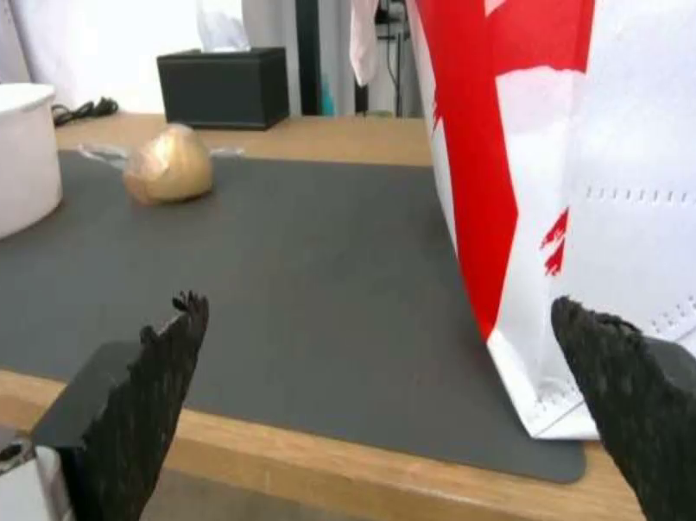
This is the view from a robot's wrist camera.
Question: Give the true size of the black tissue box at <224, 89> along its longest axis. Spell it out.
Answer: nine inches

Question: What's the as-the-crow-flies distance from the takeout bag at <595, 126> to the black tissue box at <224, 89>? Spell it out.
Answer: twenty-seven inches

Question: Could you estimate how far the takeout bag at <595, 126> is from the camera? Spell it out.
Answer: seven inches

